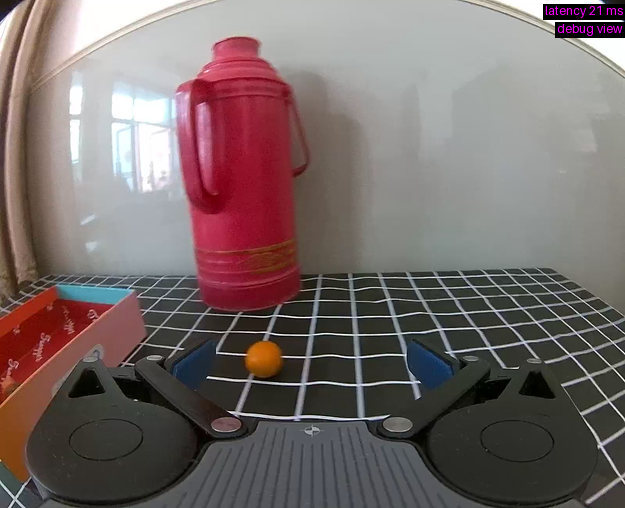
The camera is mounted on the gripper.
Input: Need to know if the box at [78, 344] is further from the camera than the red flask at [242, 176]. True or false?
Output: False.
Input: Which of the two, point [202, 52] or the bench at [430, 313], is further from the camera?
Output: Point [202, 52].
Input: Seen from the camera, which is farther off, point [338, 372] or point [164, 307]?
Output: Point [164, 307].
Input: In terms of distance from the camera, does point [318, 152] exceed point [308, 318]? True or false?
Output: True.
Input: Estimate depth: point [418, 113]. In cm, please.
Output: 40.8 centimetres.
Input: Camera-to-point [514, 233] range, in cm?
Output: 44.9 centimetres.
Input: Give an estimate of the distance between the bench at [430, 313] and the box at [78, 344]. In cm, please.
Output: 37.7 centimetres.
